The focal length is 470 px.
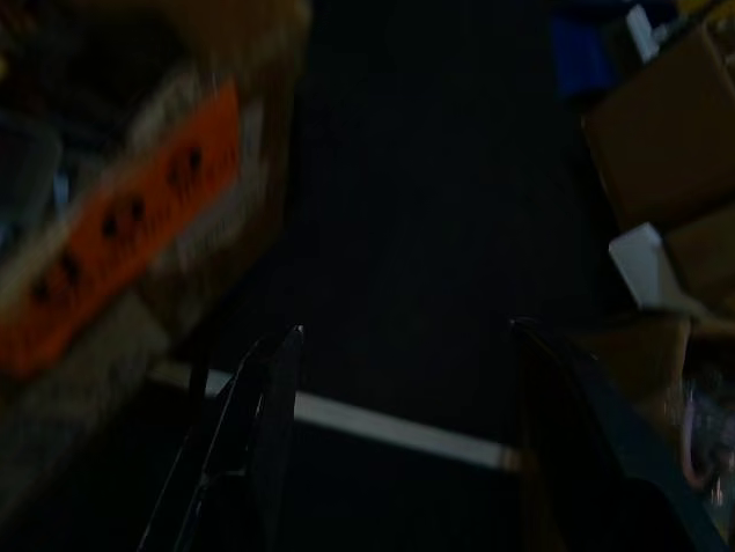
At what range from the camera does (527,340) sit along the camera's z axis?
10.2 centimetres

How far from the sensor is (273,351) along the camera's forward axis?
8.9cm

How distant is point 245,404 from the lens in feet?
0.246

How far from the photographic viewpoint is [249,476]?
0.068 m

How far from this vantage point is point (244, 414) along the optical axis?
2.88 inches

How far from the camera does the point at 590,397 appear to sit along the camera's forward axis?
0.076m

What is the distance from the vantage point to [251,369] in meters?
0.084

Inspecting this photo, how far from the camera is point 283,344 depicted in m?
0.092
